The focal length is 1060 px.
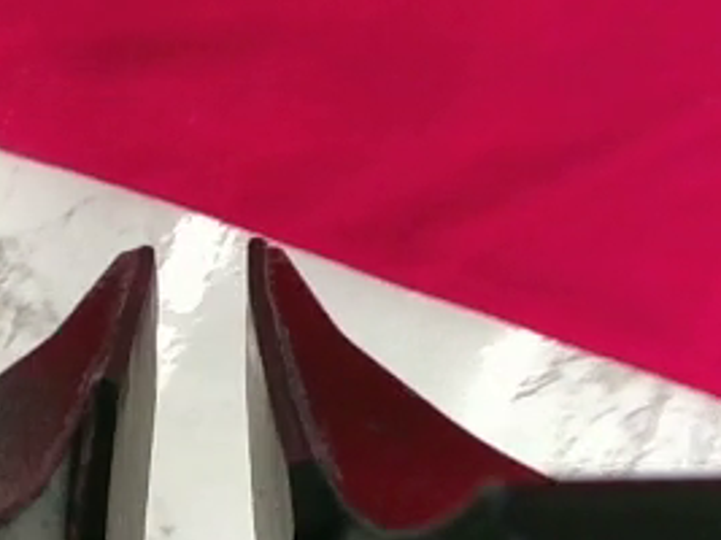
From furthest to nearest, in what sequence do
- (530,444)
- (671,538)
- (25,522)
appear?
(530,444) → (25,522) → (671,538)

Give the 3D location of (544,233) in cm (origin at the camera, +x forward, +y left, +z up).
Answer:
(24.3, -4.0, 0.9)

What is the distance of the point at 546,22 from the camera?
0.221m

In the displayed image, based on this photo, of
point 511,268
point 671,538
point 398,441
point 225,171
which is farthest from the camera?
point 511,268

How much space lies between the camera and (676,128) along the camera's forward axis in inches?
9.46

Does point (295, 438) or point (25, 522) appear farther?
point (295, 438)

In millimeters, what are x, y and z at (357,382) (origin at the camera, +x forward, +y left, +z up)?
(97, 1, -10)

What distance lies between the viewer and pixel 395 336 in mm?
245

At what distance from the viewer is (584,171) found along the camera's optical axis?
239mm

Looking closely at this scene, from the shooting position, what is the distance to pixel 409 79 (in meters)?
0.218

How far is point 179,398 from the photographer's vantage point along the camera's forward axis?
9.30 inches

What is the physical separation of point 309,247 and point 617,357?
3.27 inches

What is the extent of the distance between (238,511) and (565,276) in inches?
3.66

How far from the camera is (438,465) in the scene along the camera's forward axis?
7.9 centimetres

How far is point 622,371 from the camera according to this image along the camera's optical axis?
26.7cm

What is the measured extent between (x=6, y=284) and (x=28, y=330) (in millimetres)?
12

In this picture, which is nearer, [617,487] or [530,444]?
[617,487]

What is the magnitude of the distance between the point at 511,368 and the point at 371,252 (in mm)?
49

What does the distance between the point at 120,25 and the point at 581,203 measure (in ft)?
0.359

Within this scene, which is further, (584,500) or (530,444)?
(530,444)

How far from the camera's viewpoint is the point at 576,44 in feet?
0.739

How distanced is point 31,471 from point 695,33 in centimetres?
19.4

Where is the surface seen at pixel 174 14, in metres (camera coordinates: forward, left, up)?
(0.198, 0.036, 0.049)
